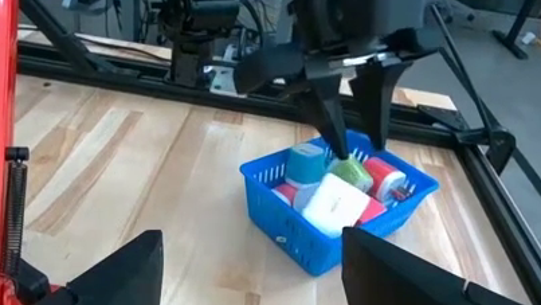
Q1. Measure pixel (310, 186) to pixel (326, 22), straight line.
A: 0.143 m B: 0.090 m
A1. A: 0.143 m

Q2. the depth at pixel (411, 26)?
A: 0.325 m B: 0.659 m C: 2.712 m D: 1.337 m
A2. A: 0.325 m

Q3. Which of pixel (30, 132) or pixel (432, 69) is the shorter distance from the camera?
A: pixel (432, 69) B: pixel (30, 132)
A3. B: pixel (30, 132)

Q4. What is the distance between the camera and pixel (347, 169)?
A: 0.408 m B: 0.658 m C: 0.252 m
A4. A: 0.408 m

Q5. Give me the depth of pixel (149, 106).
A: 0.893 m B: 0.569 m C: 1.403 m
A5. B: 0.569 m

